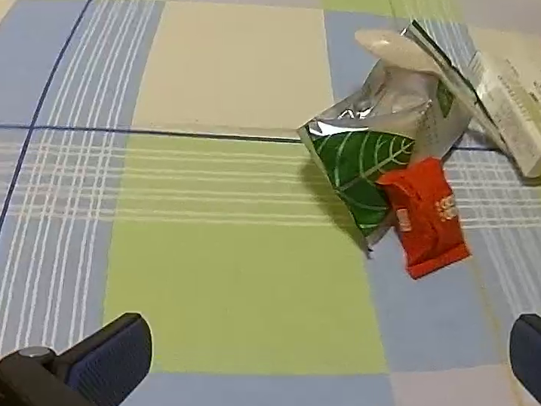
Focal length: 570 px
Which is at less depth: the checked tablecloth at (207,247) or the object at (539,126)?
The checked tablecloth, by the look of it.

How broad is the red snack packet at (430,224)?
I'd put it at 37 mm.

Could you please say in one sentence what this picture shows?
The picture shows a few small packaged items on a checked cloth, with dark gripper fingers at the lower corners.

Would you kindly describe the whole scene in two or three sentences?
A cloth with blue, green and cream checks covers the surface. Towards the upper right are a shiny packet with a green leaf design, a small red packet, a pale rounded object and a whitish box-like item. Dark gripper fingers reach in at the bottom left and right edges.

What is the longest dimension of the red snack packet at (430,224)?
Looks like 63 mm.

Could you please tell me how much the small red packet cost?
I'm sorry, but the photo can't tell me its price.

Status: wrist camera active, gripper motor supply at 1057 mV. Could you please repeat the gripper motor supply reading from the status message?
The gripper motor supply reading is 1057 mV.

